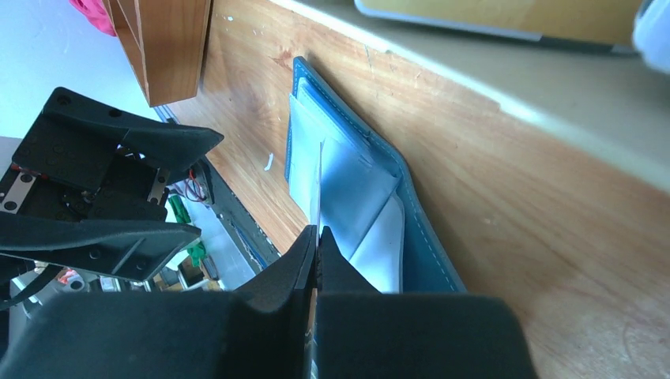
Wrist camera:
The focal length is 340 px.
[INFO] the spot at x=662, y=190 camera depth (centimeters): 7.3
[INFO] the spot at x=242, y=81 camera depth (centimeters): 25.5
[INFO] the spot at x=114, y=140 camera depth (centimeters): 24.8
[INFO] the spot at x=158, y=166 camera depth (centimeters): 28.2
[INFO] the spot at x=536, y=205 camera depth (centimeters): 9.8
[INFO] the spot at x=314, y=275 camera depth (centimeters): 9.7
